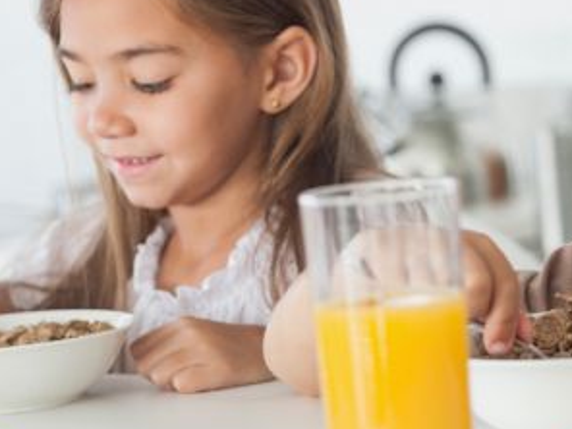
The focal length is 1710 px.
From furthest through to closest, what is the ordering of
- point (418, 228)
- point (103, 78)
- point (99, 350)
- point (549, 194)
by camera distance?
1. point (549, 194)
2. point (103, 78)
3. point (99, 350)
4. point (418, 228)

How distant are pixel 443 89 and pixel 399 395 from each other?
3322mm

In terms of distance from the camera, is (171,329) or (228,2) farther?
(228,2)

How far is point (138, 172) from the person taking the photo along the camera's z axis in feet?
6.18

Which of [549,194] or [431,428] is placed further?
[549,194]

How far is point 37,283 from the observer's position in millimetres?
2148

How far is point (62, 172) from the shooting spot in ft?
16.6

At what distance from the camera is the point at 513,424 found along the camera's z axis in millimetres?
1085

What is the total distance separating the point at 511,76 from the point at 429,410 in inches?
164

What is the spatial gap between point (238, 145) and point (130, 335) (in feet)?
0.82

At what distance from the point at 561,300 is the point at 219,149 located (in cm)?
66

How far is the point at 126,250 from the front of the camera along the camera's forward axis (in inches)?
82.2

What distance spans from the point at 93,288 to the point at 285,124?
36 centimetres

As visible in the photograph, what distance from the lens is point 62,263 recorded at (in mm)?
2180

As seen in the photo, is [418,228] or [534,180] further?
[534,180]

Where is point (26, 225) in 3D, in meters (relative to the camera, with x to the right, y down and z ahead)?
(-0.66, 0.03, 4.39)

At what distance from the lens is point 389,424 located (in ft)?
2.86

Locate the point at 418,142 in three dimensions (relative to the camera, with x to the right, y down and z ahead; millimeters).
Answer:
(320, -175, 4125)

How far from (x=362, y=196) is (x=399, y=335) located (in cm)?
7

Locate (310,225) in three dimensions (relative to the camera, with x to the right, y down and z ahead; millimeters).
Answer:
(13, 5, 884)

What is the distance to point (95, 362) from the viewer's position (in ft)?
4.82

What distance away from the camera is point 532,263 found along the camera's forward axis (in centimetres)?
209

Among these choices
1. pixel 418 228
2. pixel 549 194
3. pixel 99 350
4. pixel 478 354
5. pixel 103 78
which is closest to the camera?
pixel 418 228
